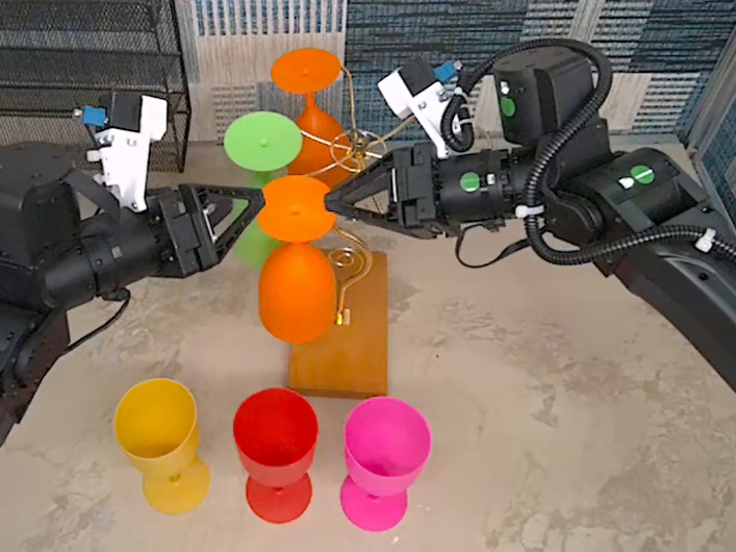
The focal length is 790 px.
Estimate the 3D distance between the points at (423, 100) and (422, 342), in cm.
44.1
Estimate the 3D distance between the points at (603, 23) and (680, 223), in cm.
69.9
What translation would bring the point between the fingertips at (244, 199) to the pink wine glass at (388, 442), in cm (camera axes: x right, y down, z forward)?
14.1, 24.5, 13.7
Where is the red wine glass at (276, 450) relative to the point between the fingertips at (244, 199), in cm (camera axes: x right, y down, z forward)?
2.6, 23.6, 7.6
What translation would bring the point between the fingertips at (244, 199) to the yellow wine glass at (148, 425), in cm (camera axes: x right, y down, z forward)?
-10.5, 22.6, 13.3
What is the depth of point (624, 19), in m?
1.116
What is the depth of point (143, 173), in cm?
59.9
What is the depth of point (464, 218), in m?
0.641
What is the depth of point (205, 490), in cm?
89.7
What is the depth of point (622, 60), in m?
1.171
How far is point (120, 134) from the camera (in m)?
0.599
